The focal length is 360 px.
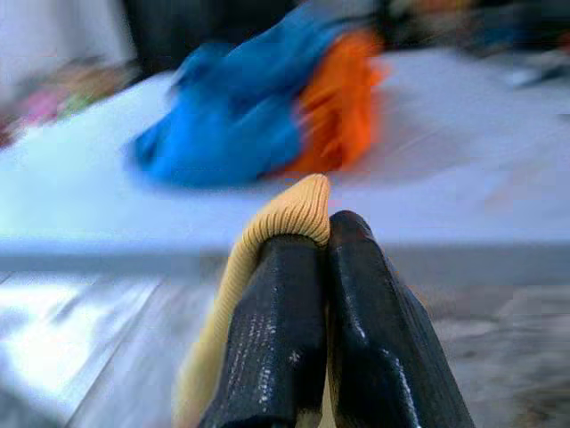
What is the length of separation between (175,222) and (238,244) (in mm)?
213

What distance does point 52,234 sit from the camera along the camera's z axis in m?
0.286

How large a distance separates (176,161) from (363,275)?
0.300 m

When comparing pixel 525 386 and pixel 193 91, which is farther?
pixel 525 386

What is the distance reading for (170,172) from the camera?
34.2 cm

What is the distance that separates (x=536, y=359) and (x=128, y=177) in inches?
43.22

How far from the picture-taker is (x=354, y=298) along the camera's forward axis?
0.061m

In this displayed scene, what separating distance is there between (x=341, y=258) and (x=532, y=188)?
285 millimetres

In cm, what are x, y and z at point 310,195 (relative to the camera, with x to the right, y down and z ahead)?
(0.6, -0.4, 8.9)

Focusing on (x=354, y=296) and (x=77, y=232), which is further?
(x=77, y=232)

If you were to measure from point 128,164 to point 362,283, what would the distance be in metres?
0.393

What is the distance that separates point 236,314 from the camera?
2.44 inches

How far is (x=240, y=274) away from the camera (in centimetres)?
8.4

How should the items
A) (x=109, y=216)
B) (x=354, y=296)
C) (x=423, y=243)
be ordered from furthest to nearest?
(x=109, y=216) → (x=423, y=243) → (x=354, y=296)

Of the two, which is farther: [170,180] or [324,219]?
[170,180]

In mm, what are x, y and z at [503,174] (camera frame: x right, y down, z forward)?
(188, -32, 309)

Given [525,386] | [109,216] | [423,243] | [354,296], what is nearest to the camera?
[354,296]

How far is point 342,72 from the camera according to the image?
1.056 feet

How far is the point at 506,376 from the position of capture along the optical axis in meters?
0.921

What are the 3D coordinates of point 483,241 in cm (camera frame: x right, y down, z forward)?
(12.9, 2.0, 23.4)

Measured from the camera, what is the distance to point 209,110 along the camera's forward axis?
1.055ft

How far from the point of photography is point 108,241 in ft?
0.890

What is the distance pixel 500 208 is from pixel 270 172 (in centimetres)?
18.6
